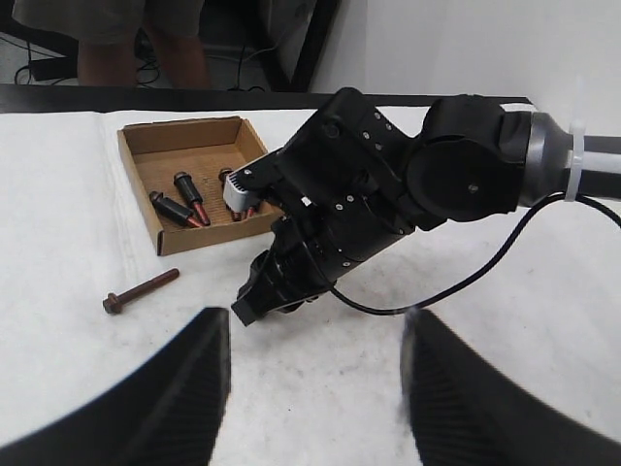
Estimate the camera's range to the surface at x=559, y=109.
Depth: 90.1 cm.
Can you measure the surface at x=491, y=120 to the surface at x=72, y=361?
My estimate is 36.7 cm.
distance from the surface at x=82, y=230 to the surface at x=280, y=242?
~22.9 cm
